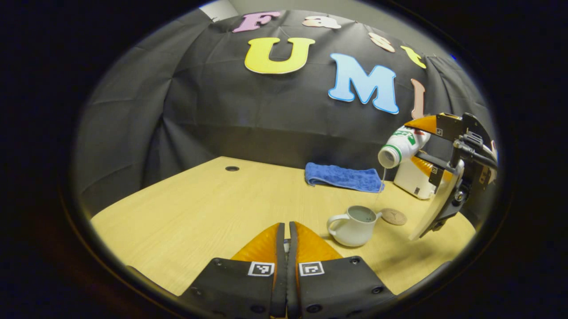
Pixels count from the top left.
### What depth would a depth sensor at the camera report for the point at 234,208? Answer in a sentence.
In camera coordinates, the point at 234,208 has a depth of 29.9 centimeters.

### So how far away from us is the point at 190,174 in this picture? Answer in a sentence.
The range from the camera to the point at 190,174 is 43.3 centimeters.

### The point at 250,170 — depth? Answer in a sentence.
The distance from the camera to the point at 250,170 is 58.4 centimeters.

